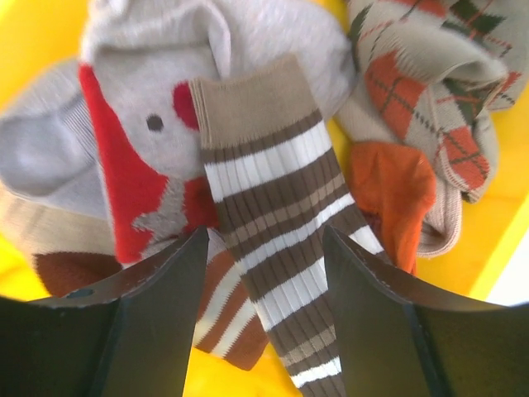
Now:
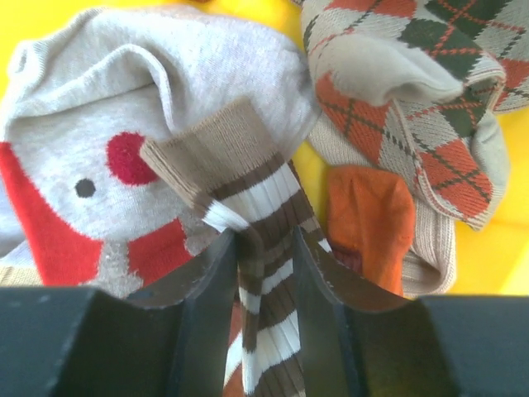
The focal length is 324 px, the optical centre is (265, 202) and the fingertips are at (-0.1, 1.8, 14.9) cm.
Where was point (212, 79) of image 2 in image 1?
[270, 45]
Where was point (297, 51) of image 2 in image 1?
[343, 34]
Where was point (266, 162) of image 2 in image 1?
[306, 117]
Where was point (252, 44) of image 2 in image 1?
[309, 19]
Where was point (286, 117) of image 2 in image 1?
[330, 90]
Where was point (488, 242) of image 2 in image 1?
[482, 212]
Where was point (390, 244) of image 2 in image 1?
[411, 208]
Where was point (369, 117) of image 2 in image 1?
[405, 97]
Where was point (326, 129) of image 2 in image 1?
[357, 107]
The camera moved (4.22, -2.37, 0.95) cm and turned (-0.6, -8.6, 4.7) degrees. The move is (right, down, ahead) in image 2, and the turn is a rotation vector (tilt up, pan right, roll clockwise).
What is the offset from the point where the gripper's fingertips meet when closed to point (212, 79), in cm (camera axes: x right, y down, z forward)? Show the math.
Match in image 1: (270, 45)
Lens distortion: small
Corrected for the turn = (270, 45) rotated by (0.6, 8.6, -4.7) degrees = (306, 37)
Parallax in x = 306 - 212 = 94 px
Pixels from centre = 306 - 265 = 41 px
Depth = (focal length × move right - pixels from centre × move ahead) / parallax = (324 × 4.22 - 41 × 0.95) / 94 = (1367.28 - 38.95) / 94 = 1328.33 / 94 = 14.1 cm
Right of the camera = (x - centre x) × depth / focal length = (212 - 265) × 14.1 / 324 = -2.3 cm
Down from the camera = (y - centre y) × depth / focal length = (79 - 202) × 14.1 / 324 = -5.4 cm
From the fingertips = (right, down, depth) - fingertips = (-2.3, -5.4, 14.1) - (-0.1, 1.8, 14.9) = (-2.2, -7.2, -0.8) cm
Would the fingertips close on that exact spot? no
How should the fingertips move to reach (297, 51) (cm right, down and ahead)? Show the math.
Match in image 1: (343, 34)
Lens distortion: small
Corrected for the turn = (343, 34) rotated by (0.6, 8.6, -4.7) degrees = (382, 14)
Parallax in x = 382 - 297 = 85 px
Pixels from centre = 382 - 265 = 117 px
Depth = (focal length × move right - pixels from centre × move ahead) / parallax = (324 × 4.22 - 117 × 0.95) / 85 = (1367.28 - 111.15) / 85 = 1256.13 / 85 = 14.8 cm
Right of the camera = (x - centre x) × depth / focal length = (297 - 265) × 14.8 / 324 = 1.5 cm
Down from the camera = (y - centre y) × depth / focal length = (51 - 202) × 14.8 / 324 = -6.9 cm
From the fingertips = (right, down, depth) - fingertips = (1.5, -6.9, 14.8) - (-0.1, 1.8, 14.9) = (1.6, -8.7, -0.1) cm
Would the fingertips close on that exact spot? no
